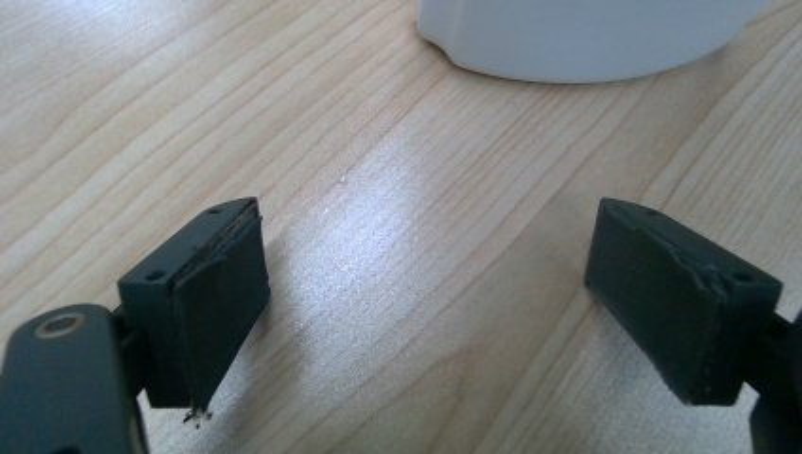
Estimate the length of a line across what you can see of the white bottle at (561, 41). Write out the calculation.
Real span ~ 9.3 cm
Edges: (434, 41), (725, 41)
Apparent span = 725 - 434 = 291 px
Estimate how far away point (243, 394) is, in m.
0.095
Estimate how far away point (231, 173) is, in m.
0.115
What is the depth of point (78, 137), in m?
0.119
